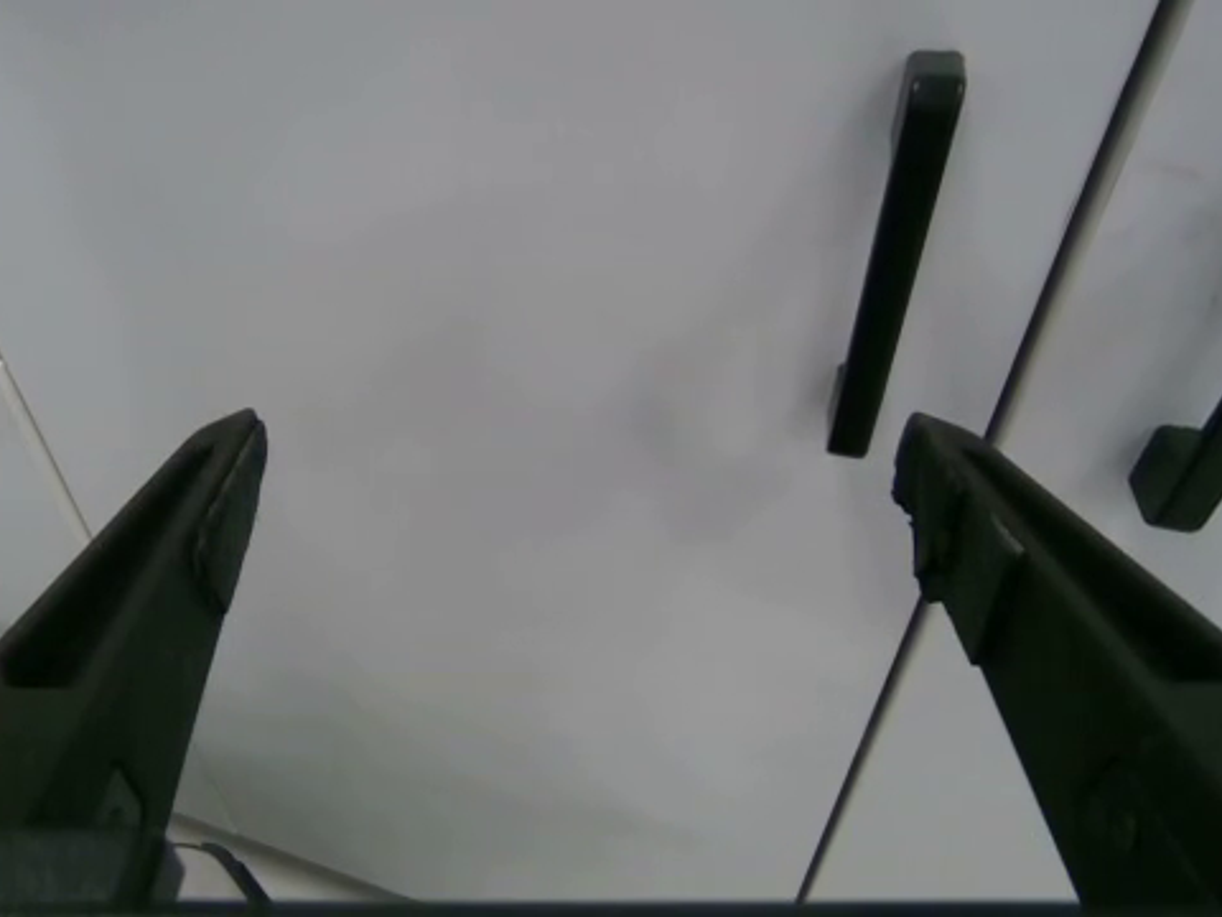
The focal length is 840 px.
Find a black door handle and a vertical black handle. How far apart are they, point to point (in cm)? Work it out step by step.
Black door handle: at (935, 75), depth ≈ 15.5 cm
Vertical black handle: at (1190, 462), depth ≈ 18.0 cm
Gap across the image ≈ 9.9 cm
Depth gap = 18.0 − 15.5 = 2.5 cm
Straight-line distance = √(gap across the image² + depth gap²) = √(9.9² + 2.5²) = 10.2 cm
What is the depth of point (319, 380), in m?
0.280
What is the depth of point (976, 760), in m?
0.286
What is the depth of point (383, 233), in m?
0.236
